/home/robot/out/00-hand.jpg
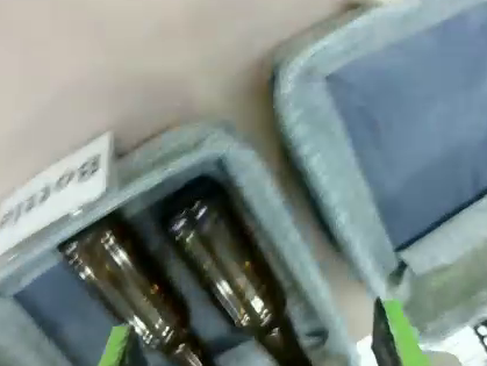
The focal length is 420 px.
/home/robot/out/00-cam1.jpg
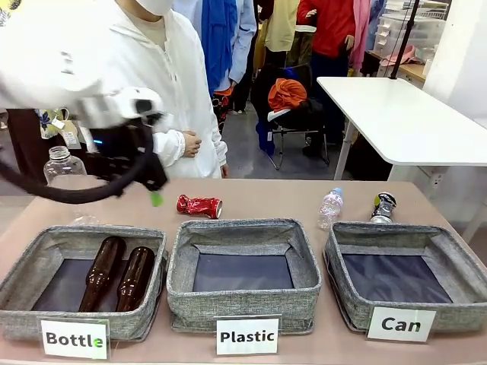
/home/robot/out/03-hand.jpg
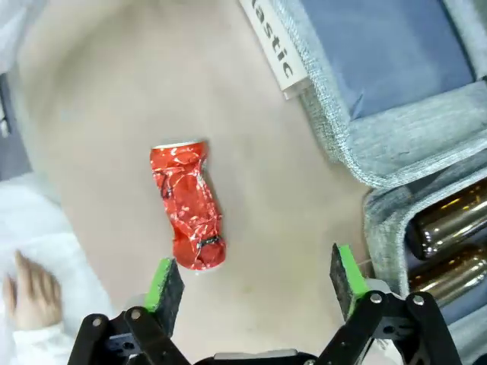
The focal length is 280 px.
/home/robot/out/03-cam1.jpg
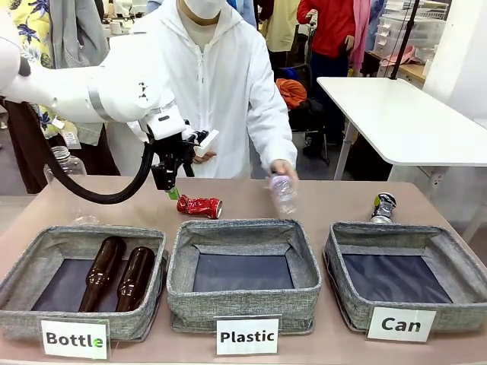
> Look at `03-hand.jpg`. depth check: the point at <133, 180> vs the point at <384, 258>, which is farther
the point at <133, 180>
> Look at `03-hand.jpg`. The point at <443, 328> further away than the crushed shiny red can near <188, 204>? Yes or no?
no
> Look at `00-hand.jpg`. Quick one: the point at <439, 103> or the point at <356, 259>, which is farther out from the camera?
the point at <439, 103>
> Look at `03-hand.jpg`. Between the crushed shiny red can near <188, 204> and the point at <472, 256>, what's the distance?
31 centimeters
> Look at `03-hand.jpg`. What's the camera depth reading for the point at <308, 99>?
22 centimeters
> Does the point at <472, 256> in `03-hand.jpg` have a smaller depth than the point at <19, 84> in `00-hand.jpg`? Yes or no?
yes
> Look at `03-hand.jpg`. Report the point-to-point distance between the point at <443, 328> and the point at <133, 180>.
29 centimeters
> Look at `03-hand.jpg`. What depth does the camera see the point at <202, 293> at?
31 centimeters
